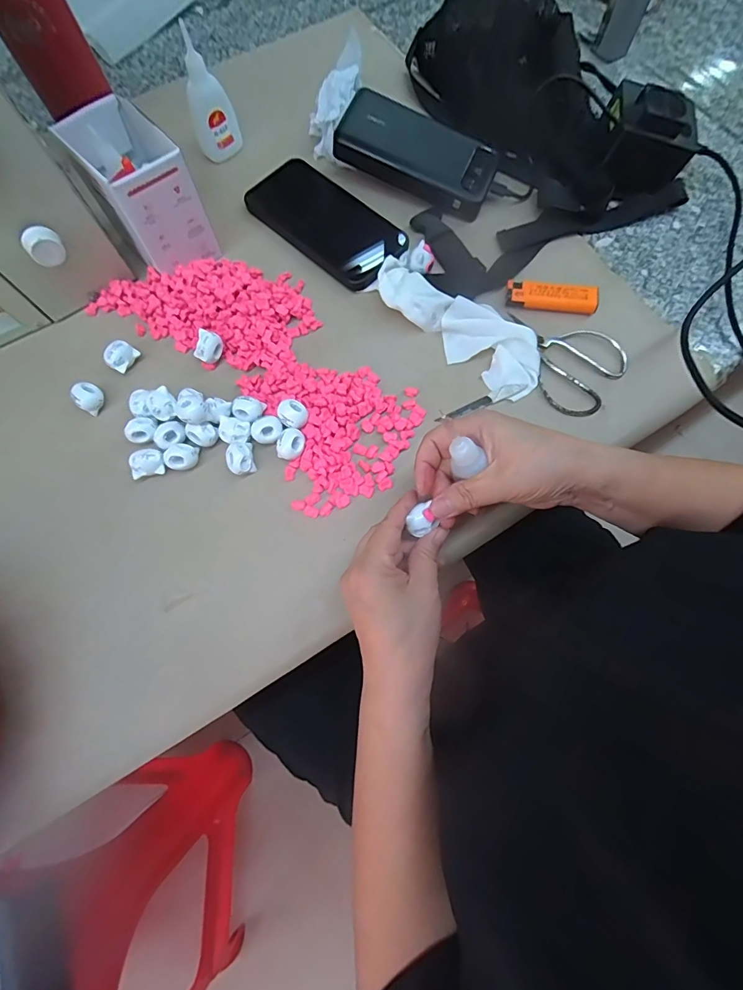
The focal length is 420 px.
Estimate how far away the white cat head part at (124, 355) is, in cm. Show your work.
Edges: (107, 346), (133, 366)
True size ~ 3.0 cm
Apparent size = sqrt((133 - 107)**2 + (366 - 346)**2) = 33 px
Depth = focal length * true size / apparent size = 420 * 3.0 / 33 = 38.2 cm
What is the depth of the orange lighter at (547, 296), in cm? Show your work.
Edges: (506, 293), (599, 301)
True size ~ 8.5 cm
Apparent size = sqrt((599 - 506)**2 + (301 - 293)**2) = 93 px
Depth = focal length * true size / apparent size = 420 * 8.5 / 93 = 38.4 cm
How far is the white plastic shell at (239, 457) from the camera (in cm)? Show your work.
Edges: (240, 441), (240, 476)
True size ~ 2.8 cm
Apparent size = 476 - 441 = 35 px
Depth = focal length * true size / apparent size = 420 * 2.8 / 35 = 33.6 cm
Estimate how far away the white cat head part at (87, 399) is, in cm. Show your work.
Edges: (71, 386), (103, 407)
True size ~ 3.3 cm
Apparent size = sqrt((103 - 71)**2 + (407 - 386)**2) = 38 px
Depth = focal length * true size / apparent size = 420 * 3.3 / 38 = 36.5 cm
